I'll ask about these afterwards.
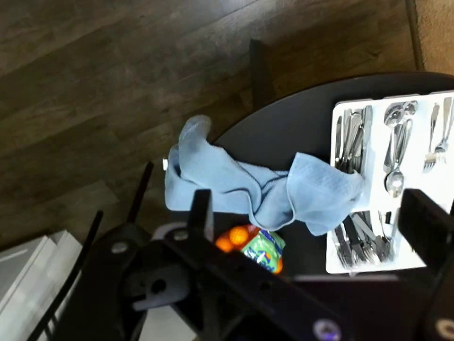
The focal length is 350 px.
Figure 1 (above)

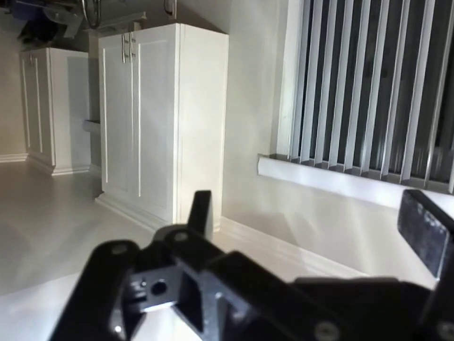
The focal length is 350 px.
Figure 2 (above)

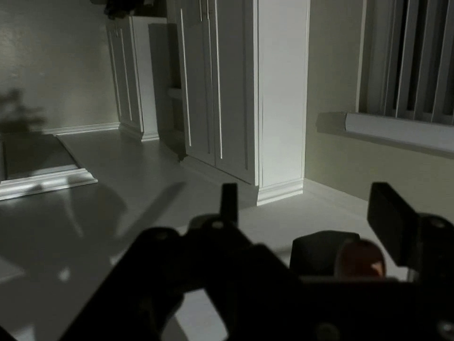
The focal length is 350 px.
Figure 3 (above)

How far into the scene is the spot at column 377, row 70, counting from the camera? 1.47m.
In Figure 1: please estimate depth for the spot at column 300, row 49 1.24m.
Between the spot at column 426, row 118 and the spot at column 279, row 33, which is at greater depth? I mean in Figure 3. The spot at column 279, row 33.
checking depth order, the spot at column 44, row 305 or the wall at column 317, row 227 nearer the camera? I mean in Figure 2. The spot at column 44, row 305.
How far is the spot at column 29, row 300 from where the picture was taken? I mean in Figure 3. 1.07m.
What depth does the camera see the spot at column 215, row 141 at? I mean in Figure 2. 1.93m.
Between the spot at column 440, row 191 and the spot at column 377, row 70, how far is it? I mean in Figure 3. 0.57m.
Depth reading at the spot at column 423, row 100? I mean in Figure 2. 1.27m.
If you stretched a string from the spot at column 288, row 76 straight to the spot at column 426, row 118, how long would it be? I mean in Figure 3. 0.67m.
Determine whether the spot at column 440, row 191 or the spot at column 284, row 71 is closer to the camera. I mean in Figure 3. The spot at column 440, row 191.
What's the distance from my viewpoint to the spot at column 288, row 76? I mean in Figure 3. 1.73m.
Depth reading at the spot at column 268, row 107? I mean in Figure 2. 1.75m.
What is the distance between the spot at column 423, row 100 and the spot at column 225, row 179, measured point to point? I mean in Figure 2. 1.10m.
